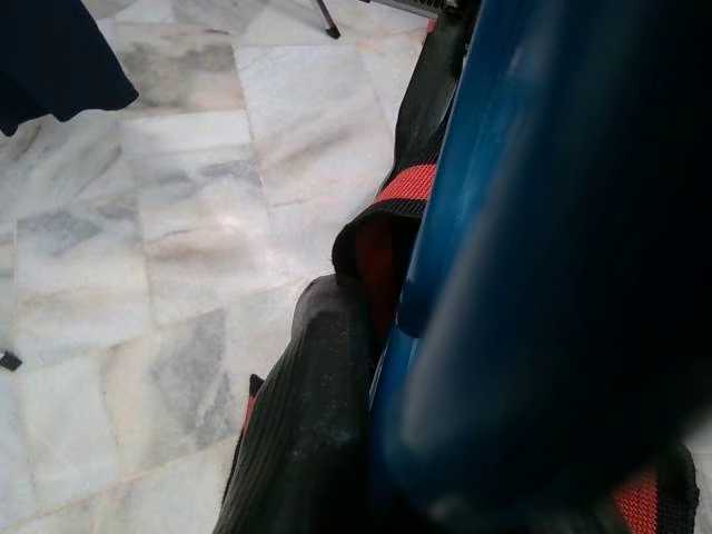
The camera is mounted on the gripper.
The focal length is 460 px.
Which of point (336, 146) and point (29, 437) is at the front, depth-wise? point (29, 437)
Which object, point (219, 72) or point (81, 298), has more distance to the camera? point (219, 72)
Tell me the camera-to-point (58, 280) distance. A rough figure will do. 36 inches
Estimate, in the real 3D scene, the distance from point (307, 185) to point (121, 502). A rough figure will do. 27 inches
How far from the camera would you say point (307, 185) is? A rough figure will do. 40 inches
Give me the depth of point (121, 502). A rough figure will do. 30 inches
